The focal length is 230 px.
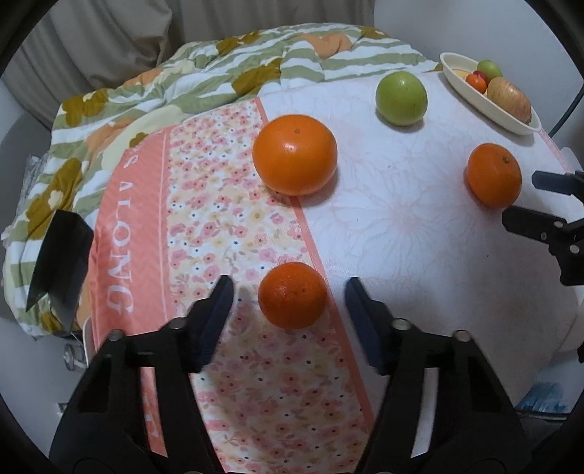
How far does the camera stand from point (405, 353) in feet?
0.187

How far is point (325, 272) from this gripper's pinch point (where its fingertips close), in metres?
0.024

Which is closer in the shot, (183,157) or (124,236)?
(124,236)

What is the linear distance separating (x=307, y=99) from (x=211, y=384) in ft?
0.886

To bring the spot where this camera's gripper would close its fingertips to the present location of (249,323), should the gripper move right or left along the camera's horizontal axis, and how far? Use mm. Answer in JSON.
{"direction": "left", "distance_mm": 25}

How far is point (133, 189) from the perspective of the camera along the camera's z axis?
18.0cm

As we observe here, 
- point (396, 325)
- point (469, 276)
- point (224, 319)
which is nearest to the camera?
point (396, 325)

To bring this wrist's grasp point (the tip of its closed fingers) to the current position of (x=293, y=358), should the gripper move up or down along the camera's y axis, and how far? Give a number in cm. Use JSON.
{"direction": "down", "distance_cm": 4.6}

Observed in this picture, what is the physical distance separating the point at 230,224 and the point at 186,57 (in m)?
1.019

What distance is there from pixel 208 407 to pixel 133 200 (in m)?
0.187

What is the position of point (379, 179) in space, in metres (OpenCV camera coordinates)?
(0.069, -0.034, 0.164)

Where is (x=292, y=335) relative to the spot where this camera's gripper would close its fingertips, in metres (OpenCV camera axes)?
(0.002, 0.033, -0.008)

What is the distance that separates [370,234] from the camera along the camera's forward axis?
14.5 centimetres

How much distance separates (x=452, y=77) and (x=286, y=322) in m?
0.345

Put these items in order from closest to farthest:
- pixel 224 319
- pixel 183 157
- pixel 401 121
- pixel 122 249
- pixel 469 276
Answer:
pixel 224 319
pixel 469 276
pixel 122 249
pixel 401 121
pixel 183 157

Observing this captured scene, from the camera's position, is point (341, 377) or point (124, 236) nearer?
point (341, 377)

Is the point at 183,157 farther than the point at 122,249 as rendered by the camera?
Yes

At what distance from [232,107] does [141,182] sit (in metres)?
0.128

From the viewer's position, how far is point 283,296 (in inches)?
4.14

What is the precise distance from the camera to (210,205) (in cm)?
16.9

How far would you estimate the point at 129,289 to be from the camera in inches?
5.63

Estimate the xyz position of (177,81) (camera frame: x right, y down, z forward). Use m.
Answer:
(-0.391, -0.489, 0.587)

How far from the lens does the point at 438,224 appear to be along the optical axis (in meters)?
0.142

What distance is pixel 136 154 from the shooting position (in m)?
0.204

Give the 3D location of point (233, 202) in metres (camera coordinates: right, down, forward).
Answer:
(-0.044, -0.015, 0.167)

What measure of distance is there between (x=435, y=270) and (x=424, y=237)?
0.025 m

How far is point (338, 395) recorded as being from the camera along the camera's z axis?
0.338ft
